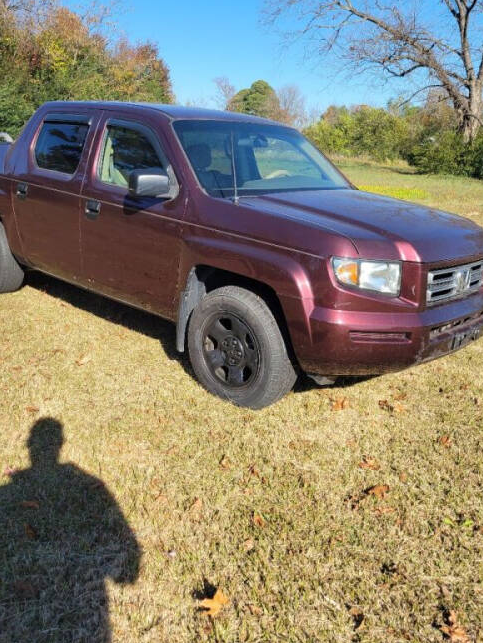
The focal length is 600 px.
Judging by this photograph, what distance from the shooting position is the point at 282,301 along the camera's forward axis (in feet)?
11.6

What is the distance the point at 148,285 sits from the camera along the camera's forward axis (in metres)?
4.27

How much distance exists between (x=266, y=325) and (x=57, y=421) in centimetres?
142

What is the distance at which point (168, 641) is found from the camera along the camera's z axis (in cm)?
222

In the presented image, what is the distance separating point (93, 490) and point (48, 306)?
3.18 meters

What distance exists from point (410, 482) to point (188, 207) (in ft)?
7.03

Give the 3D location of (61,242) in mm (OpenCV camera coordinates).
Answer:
(-1466, -644, 4859)

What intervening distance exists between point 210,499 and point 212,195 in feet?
6.34

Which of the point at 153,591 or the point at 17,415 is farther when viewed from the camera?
the point at 17,415

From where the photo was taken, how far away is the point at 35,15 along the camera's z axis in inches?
1214

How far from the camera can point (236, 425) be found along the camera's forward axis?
3755 mm

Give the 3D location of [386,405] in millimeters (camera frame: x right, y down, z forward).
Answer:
(992, 575, 4196)

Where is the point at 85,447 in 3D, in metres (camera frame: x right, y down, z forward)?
(-0.89, 0.72, 3.43)

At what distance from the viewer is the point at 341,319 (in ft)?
11.0

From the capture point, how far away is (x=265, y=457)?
11.3 feet

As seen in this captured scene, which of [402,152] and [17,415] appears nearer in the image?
[17,415]

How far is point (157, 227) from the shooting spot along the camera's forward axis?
4.11 metres

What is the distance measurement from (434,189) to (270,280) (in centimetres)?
1851

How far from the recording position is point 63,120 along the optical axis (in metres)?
4.97

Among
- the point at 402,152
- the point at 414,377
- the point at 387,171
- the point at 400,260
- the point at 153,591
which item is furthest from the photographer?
the point at 402,152

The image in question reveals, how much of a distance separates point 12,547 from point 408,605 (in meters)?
1.68

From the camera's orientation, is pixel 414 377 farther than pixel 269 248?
Yes

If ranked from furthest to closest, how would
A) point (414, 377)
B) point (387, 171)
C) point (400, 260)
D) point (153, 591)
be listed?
1. point (387, 171)
2. point (414, 377)
3. point (400, 260)
4. point (153, 591)
